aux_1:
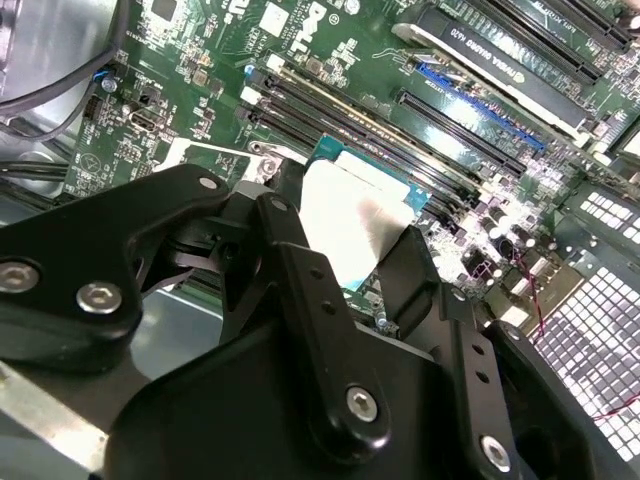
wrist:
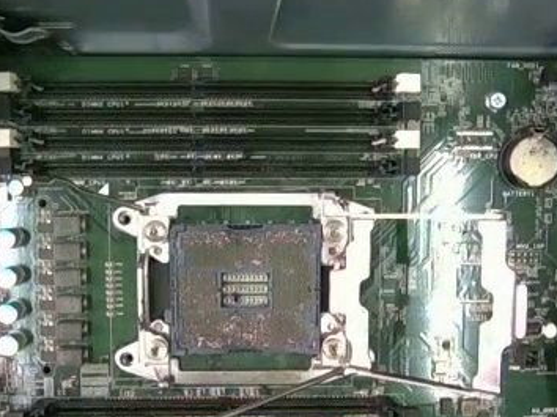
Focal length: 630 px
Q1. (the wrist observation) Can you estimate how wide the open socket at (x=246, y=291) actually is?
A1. About 8.6 cm

